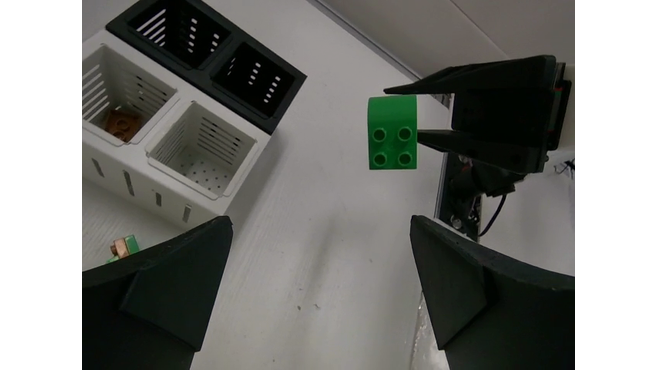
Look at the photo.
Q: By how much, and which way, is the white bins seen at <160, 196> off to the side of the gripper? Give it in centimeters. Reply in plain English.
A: To be in line with the white bins seen at <160, 196>, the fingertips should slide 16.5 cm left.
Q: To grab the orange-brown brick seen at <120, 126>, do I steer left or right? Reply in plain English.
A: With respect to the fingers, the orange-brown brick seen at <120, 126> is located on the left.
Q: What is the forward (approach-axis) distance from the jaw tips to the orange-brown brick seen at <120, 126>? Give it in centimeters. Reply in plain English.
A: The fingertips would come level with the orange-brown brick seen at <120, 126> after a forward move of 20.2 cm.
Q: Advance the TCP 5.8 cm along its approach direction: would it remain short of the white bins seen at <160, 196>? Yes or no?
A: yes
